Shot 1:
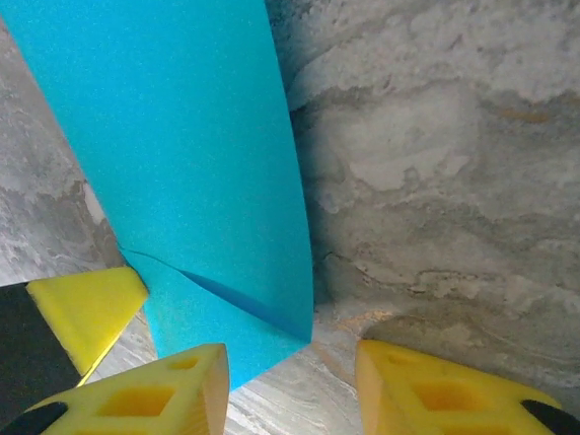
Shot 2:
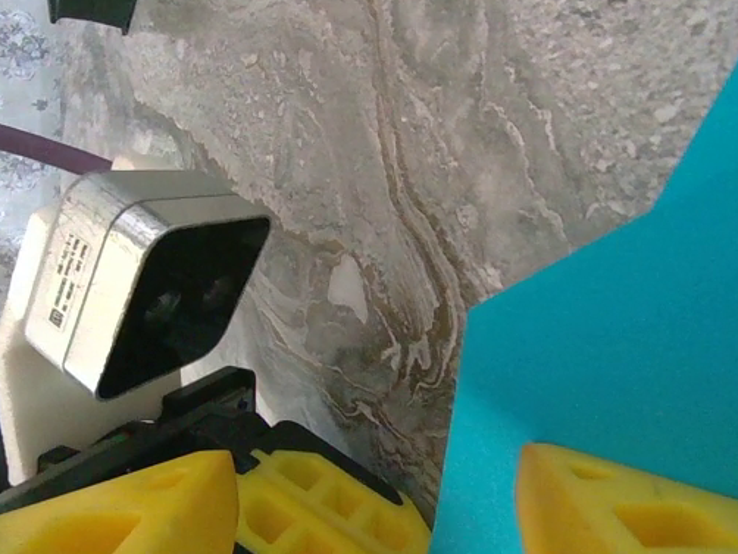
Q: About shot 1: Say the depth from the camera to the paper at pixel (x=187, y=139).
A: roughly 9.9 cm
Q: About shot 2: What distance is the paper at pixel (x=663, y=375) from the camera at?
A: roughly 7.6 cm
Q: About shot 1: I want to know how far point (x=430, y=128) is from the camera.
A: roughly 6.2 cm
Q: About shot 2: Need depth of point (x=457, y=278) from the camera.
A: roughly 13.7 cm
